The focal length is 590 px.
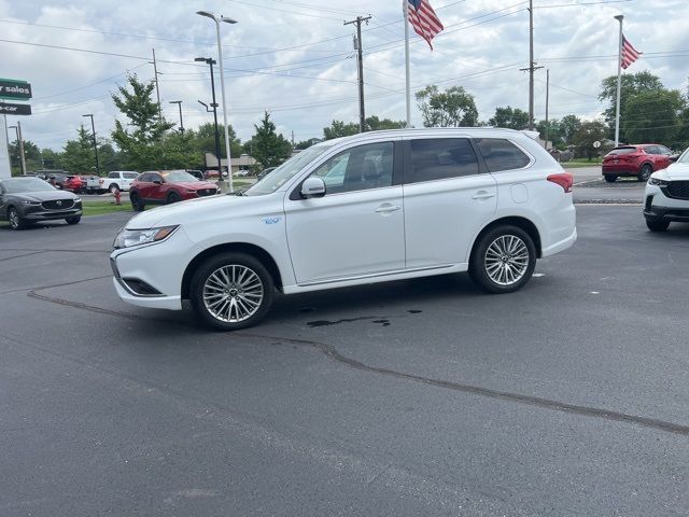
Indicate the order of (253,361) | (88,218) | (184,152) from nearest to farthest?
(253,361), (88,218), (184,152)

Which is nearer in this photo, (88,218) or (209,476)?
(209,476)

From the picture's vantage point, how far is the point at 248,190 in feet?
22.5

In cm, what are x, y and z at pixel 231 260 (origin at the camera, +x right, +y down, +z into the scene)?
(-112, 2, 587)

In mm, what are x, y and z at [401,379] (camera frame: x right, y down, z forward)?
(427, 916, 4477)

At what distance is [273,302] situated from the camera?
7.15 m

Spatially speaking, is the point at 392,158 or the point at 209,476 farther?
the point at 392,158

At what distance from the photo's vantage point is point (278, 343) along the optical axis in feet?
18.1

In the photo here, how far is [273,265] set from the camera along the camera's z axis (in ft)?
20.1

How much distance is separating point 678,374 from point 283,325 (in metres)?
3.55

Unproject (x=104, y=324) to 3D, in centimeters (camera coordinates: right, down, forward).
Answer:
(-263, 73, 650)

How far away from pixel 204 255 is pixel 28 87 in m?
36.2

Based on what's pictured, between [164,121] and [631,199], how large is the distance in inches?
1030

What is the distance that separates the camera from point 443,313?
623 cm

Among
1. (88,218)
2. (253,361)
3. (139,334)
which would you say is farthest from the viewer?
(88,218)

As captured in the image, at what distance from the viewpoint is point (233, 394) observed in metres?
4.36

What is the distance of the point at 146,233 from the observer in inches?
228

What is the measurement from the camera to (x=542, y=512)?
2.79 metres

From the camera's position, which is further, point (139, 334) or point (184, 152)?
point (184, 152)

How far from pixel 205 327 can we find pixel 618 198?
53.1 feet

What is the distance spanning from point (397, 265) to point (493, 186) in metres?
1.47

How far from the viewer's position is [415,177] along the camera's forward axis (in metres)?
6.54

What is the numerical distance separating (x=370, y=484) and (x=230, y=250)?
11.1 ft
